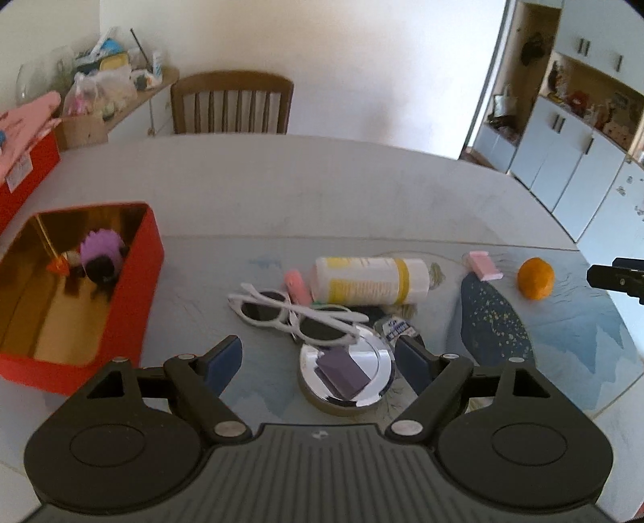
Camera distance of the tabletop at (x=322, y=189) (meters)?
~0.424m

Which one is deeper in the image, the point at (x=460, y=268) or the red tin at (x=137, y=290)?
the point at (x=460, y=268)

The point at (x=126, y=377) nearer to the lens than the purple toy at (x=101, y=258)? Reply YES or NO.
YES

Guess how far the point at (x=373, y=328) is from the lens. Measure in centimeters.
~26.4cm

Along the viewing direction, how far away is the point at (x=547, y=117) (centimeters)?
~164.7cm

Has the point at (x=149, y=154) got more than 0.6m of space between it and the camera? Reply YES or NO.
NO

